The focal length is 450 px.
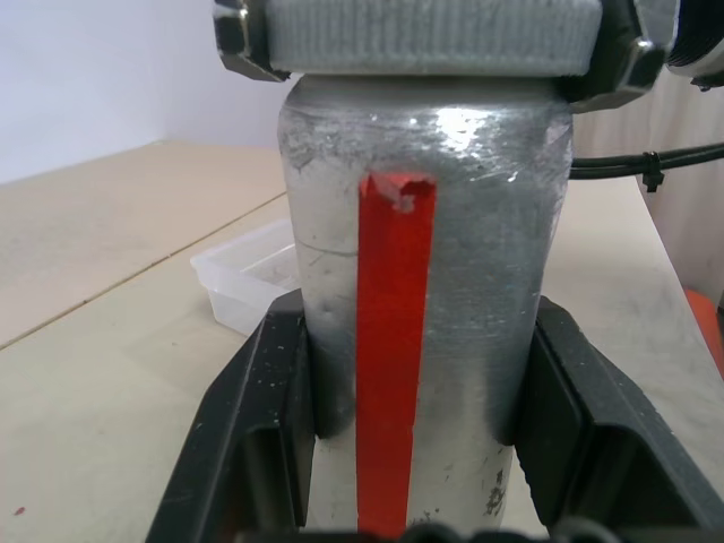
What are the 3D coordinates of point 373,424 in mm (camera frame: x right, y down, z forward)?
(2, 23, 67)

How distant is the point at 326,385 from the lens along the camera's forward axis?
3.02 inches

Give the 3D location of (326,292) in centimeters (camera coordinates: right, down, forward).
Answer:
(-0.5, 0.3, 6.8)

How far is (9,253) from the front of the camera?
1.227ft

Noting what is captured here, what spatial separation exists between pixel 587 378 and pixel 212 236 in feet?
1.263

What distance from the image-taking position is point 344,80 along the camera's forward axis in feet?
0.198

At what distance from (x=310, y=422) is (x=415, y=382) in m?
0.025

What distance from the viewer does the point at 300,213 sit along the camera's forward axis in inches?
2.62

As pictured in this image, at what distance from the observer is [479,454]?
7.7cm

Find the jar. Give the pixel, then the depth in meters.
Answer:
(420, 283), 0.058 meters

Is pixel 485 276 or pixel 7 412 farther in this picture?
pixel 7 412

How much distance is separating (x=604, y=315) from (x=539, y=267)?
0.245 meters

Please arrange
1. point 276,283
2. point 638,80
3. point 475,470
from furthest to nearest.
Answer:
point 276,283
point 475,470
point 638,80

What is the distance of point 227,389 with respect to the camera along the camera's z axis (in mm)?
66

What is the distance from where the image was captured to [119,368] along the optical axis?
0.798 ft

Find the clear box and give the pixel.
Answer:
(243, 278)

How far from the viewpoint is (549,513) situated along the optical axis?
2.66 inches

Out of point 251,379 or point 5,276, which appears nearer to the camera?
point 251,379

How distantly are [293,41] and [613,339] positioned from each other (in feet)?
0.834
